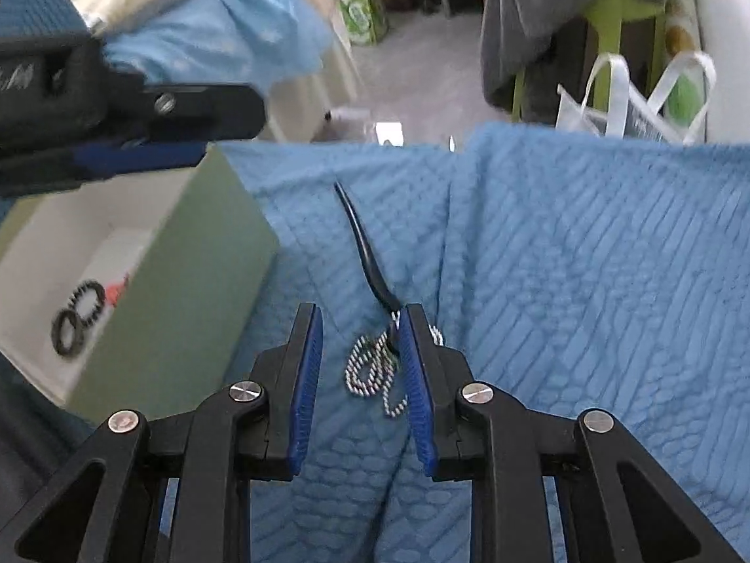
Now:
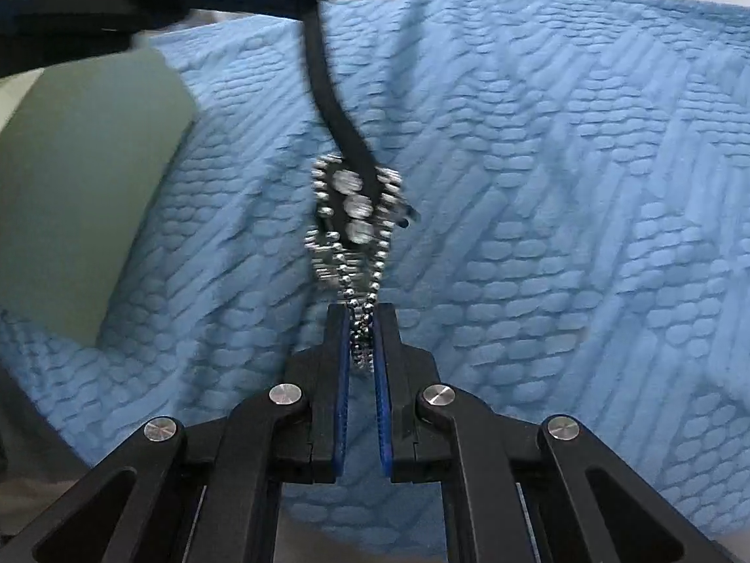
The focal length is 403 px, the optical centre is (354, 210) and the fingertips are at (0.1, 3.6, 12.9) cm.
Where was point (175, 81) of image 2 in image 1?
[254, 208]
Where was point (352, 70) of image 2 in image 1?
[428, 230]
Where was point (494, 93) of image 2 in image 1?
[549, 261]
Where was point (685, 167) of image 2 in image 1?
[689, 317]
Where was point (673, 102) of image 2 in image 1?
[686, 257]
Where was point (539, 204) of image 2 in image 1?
[579, 360]
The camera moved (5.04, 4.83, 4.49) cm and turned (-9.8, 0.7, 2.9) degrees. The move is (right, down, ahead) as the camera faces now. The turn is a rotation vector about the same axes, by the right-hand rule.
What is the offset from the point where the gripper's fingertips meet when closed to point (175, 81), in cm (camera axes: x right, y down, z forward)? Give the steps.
In image 1: (254, 208)
Lens distortion: too large to triangulate
Depth ≈ 22.3 cm
Right of the camera ≈ -11.1 cm
Down from the camera ≈ -8.0 cm
From the fingertips = (right, down, depth) - fingertips = (-11.1, -8.0, 22.3) - (0.1, 3.6, 12.9) = (-11.2, -11.6, 9.4) cm
Would the fingertips close on that exact spot? no
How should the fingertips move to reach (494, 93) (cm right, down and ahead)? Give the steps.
In image 1: (549, 261)
Lens distortion: too large to triangulate
Depth ≈ 20.1 cm
Right of the camera ≈ 7.5 cm
Down from the camera ≈ -6.3 cm
From the fingertips = (right, down, depth) - fingertips = (7.5, -6.3, 20.1) - (0.1, 3.6, 12.9) = (7.4, -9.9, 7.2) cm
Would the fingertips close on that exact spot? no
